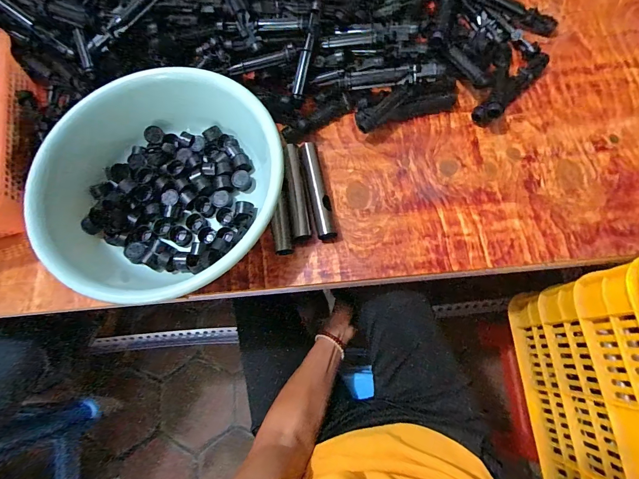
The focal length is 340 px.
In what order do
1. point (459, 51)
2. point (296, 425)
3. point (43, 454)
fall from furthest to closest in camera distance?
point (43, 454), point (459, 51), point (296, 425)

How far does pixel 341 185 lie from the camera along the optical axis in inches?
19.12

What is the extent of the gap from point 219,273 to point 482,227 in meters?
0.336

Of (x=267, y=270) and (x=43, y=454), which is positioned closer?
(x=267, y=270)

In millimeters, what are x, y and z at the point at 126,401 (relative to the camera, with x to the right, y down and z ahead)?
(-569, 478, 1012)

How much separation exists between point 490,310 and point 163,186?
0.913 metres

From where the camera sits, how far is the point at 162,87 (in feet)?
1.480

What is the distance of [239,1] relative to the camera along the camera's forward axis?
1.639 feet

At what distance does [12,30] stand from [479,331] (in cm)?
118.5

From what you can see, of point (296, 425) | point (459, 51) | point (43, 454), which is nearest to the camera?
point (296, 425)

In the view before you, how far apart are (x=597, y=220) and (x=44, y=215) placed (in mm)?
687

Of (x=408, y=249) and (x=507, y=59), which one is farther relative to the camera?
(x=507, y=59)

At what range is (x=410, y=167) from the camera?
19.18 inches

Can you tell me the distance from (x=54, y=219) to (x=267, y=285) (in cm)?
27.4

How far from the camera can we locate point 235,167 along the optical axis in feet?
1.584

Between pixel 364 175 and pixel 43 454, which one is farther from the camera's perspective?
pixel 43 454

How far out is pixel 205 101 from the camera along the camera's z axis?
0.456m

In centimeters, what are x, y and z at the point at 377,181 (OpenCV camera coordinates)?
(8.1, -8.1, 48.0)

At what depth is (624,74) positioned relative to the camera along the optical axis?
0.499m

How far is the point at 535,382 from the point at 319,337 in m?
0.364

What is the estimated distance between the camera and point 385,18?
0.508 m

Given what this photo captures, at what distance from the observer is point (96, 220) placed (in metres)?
0.460

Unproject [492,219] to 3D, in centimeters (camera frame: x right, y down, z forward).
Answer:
(22.9, -2.7, 45.3)
